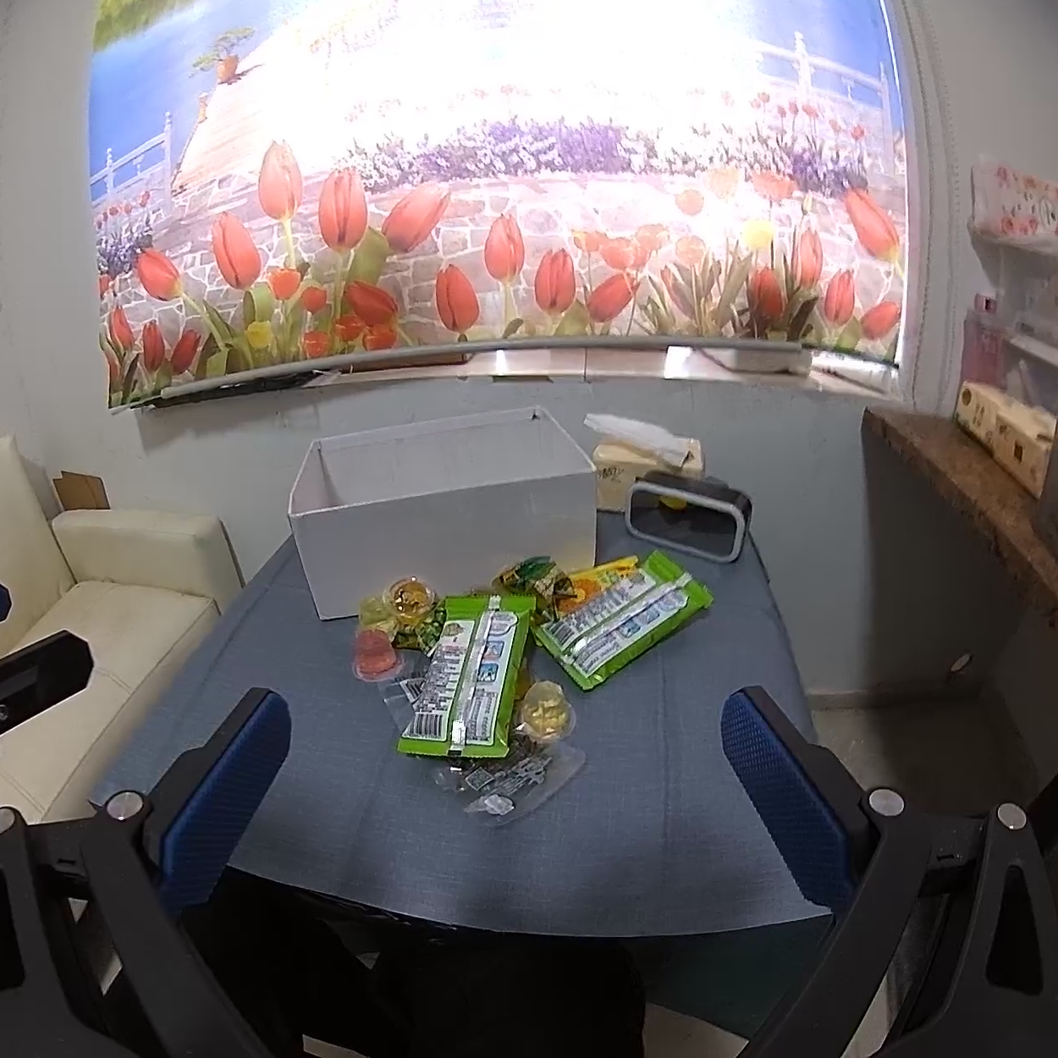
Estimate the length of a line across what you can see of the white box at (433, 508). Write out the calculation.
Actual size ≈ 28.0 cm
Edge pixels: (294, 535), (594, 477)
Size in the image = √((594 − 294)² + (535 − 477)²) = 306 px
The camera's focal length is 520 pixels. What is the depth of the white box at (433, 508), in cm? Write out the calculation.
Depth = focal length × actual size / size in the image = 520 × 28.0 / 306 = 47.6 cm
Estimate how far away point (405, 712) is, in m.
0.390
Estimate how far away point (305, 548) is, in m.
0.453
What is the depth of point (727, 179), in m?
0.549
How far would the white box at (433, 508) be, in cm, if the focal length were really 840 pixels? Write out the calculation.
Depth = focal length × actual size / size in the image = 840 × 28.0 / 306 = 76.9 cm
